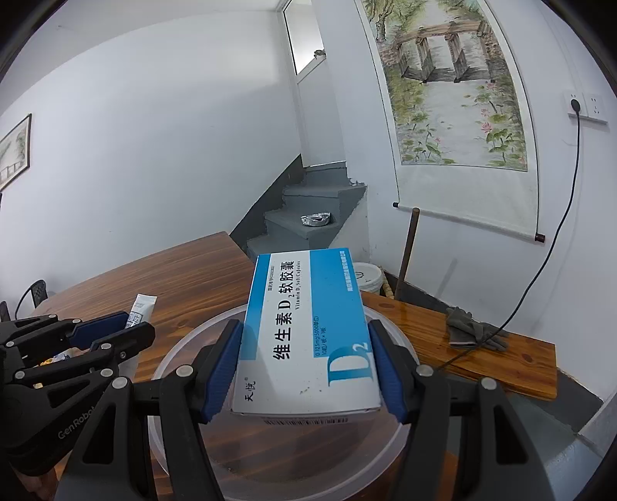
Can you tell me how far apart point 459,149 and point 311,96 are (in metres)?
1.43

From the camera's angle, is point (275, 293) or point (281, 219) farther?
point (281, 219)

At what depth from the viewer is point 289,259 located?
0.507ft

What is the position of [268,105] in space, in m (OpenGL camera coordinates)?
(-0.319, 1.448, -1.786)

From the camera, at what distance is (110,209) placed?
1481mm

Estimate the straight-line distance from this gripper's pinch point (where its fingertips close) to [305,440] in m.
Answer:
0.09

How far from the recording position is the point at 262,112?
1791mm

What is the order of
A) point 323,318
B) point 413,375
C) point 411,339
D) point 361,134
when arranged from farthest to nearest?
point 361,134, point 411,339, point 323,318, point 413,375

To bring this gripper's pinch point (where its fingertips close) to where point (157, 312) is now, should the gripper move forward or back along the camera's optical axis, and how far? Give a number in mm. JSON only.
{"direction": "forward", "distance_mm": 228}

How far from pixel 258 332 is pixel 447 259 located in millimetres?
1082

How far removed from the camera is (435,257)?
102.0 centimetres

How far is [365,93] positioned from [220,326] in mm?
1345

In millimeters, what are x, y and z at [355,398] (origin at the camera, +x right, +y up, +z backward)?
(20, -53, -82)

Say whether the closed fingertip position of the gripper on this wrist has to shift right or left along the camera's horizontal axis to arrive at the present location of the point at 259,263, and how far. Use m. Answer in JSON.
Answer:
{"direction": "left", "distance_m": 0.030}

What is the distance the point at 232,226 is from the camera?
2.01 metres

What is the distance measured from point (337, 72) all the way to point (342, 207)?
92.2 centimetres

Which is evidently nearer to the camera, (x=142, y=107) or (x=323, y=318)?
(x=323, y=318)

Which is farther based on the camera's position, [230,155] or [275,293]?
[230,155]

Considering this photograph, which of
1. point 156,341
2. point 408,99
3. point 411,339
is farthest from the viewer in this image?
point 408,99

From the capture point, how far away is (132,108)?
1.28 m

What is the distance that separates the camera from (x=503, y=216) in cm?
62.5

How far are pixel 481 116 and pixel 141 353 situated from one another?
44.02 inches

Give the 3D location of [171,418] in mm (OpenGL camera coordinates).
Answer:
(-38, -44, -50)

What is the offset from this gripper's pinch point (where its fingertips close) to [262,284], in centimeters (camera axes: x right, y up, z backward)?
(-2.6, 2.5, -1.0)

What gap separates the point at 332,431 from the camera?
0.453 feet

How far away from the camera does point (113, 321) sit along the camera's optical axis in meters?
0.13

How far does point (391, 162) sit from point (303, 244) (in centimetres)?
69.7
